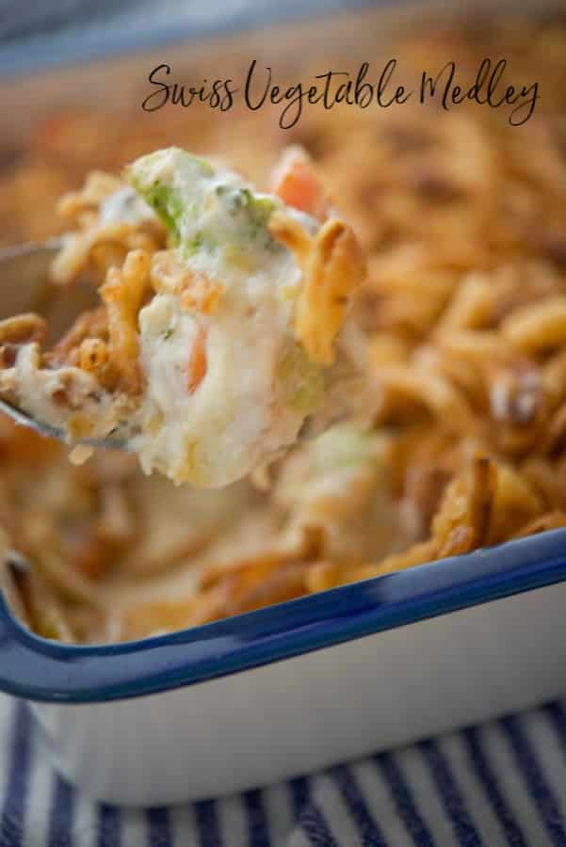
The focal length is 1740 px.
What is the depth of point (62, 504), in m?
0.574
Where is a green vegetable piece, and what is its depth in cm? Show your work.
Position in the image: (300, 379)
Edge pixels: (288, 340), (311, 413)
Span in the image = √((311 − 288)² + (413 − 340)²) = 77 px
Real span ≈ 1.9 cm
Depth = focal length × real span / span in the image = 1740 × 1.9 / 77 = 42.9 cm
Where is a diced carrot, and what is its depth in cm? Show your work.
Position in the image: (197, 361)
Edge pixels: (191, 392), (202, 327)
Span in the image = √((202 − 191)² + (392 − 327)²) = 66 px
Real span ≈ 1.6 cm
Depth = focal length × real span / span in the image = 1740 × 1.6 / 66 = 42.2 cm
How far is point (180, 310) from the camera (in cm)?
41.8
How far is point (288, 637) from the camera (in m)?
0.411
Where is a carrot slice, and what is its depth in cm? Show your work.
Position in the image: (300, 188)
Edge pixels: (285, 163), (323, 219)
Span in the image = √((323 − 285)² + (219 − 163)²) = 68 px
Real span ≈ 1.7 cm
Depth = focal length × real span / span in the image = 1740 × 1.7 / 68 = 43.5 cm
